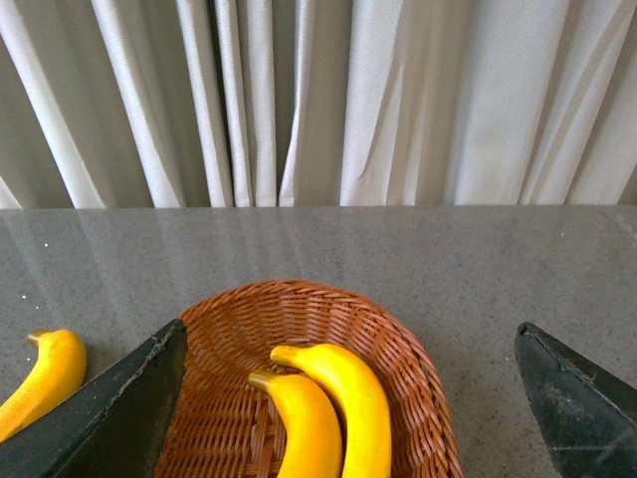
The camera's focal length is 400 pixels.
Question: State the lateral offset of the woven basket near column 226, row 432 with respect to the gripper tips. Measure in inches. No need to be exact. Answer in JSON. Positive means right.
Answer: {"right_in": -3}

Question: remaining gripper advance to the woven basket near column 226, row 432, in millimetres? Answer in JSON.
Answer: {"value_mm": 117}

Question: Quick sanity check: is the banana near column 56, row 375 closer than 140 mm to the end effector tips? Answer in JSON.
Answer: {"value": false}

